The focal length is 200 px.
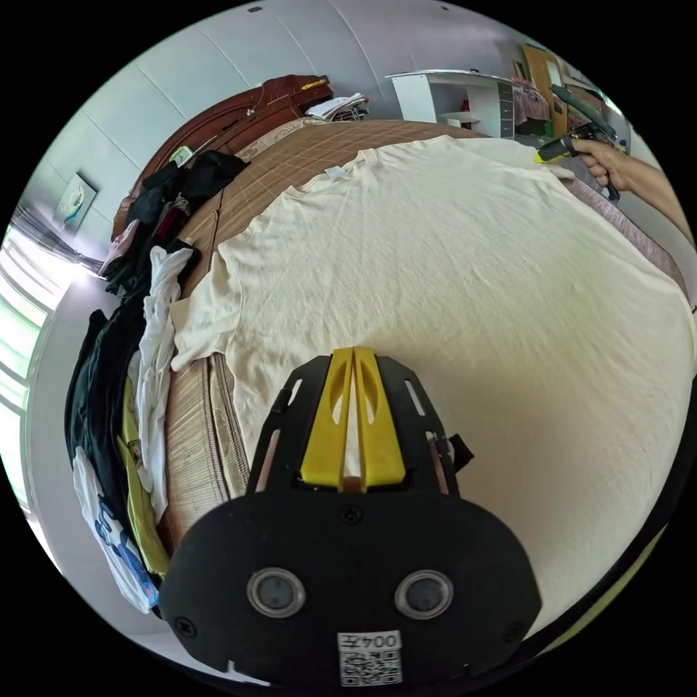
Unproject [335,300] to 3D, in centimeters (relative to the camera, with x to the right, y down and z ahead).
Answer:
(-1.6, -6.2, 22.2)

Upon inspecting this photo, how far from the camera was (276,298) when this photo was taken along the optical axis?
252 millimetres

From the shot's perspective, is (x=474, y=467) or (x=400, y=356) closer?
(x=474, y=467)

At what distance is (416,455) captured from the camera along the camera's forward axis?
0.07 metres

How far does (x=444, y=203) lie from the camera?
0.22m

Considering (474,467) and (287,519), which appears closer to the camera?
(287,519)

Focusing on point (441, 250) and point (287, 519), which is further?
point (441, 250)

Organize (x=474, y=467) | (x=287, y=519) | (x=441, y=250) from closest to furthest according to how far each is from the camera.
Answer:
(x=287, y=519) < (x=474, y=467) < (x=441, y=250)

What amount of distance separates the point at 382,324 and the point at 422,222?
15.9 cm

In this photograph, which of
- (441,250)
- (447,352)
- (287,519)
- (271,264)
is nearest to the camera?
(287,519)

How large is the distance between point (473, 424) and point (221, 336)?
0.30 meters

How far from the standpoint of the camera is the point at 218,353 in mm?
266

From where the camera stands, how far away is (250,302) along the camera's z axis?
269 millimetres

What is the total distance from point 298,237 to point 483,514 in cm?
36.5

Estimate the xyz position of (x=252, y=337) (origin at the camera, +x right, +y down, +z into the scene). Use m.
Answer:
(-0.122, -0.023, 0.238)

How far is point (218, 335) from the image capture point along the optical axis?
0.25 m

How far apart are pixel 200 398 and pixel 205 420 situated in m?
0.04

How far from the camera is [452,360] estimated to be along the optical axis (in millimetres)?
161

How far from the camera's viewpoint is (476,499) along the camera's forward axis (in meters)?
0.12

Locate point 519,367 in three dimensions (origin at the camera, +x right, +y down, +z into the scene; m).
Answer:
(0.143, 0.009, 0.138)

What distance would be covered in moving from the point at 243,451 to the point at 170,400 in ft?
0.76

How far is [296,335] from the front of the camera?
221 millimetres

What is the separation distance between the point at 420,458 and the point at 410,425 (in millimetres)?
15
